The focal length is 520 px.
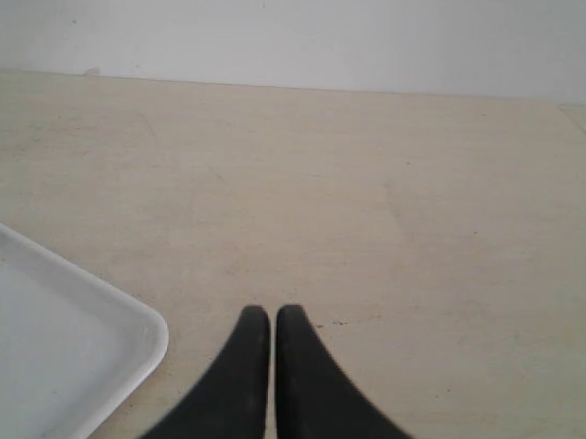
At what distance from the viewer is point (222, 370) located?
0.087 metres

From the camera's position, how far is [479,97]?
688 mm

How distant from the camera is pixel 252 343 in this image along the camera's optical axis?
9.7 cm

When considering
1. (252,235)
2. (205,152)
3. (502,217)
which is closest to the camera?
(252,235)

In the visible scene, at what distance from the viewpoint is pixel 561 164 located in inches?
22.02

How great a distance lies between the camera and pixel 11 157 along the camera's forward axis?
0.493m

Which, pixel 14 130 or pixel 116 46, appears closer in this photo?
pixel 14 130

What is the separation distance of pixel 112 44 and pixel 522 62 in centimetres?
50.5

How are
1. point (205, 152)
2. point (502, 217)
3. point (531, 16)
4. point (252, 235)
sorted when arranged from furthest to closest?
1. point (531, 16)
2. point (205, 152)
3. point (502, 217)
4. point (252, 235)

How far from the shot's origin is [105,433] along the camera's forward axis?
0.283 metres

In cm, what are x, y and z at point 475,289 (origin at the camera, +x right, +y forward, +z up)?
(13.5, 39.5, -5.2)

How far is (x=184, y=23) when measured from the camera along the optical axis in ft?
2.024

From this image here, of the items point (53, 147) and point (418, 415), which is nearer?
point (418, 415)

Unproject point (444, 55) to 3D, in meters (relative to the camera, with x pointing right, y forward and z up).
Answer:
(0.185, 0.644, 0.201)

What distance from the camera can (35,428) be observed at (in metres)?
0.283

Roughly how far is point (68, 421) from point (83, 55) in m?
0.495

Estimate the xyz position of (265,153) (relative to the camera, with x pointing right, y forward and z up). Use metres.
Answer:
(-0.028, 0.534, 0.068)

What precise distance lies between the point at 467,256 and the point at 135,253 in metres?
0.261

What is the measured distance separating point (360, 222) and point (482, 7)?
33.1cm

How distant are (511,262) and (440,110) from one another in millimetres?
283

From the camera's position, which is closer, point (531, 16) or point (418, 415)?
point (418, 415)

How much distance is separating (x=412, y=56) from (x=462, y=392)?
44.6 centimetres

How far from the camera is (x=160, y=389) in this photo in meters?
0.306
